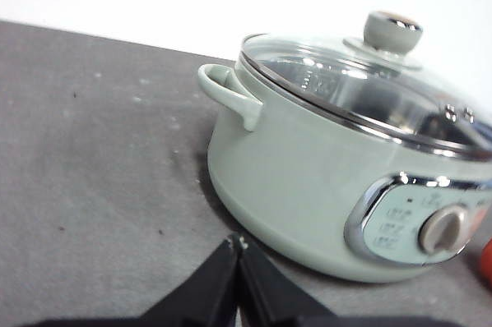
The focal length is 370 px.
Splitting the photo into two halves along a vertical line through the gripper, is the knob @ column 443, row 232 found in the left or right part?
right
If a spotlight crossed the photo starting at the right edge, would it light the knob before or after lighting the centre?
before
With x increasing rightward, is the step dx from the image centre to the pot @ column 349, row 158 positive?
yes
